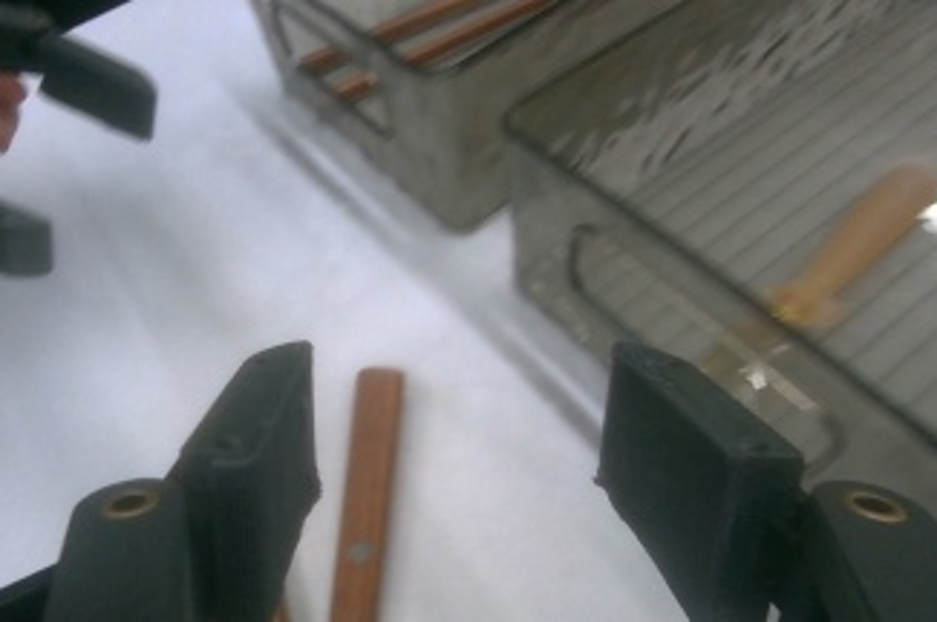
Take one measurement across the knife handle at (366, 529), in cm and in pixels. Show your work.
Real size ≈ 1.4 cm
Endpoints: (341, 527), (387, 532)
Size in the image = √((387 − 341)² + (532 − 527)²) = 46 px
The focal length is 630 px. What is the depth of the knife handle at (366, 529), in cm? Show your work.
Distance from the camera = focal length × real size / size in the image = 630 × 1.4 / 46 = 19.2 cm
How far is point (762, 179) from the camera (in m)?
0.245
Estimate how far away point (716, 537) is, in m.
0.072
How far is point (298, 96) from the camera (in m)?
0.311
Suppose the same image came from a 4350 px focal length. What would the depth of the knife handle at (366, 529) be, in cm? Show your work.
Distance from the camera = focal length × real size / size in the image = 4350 × 1.4 / 46 = 132.4 cm
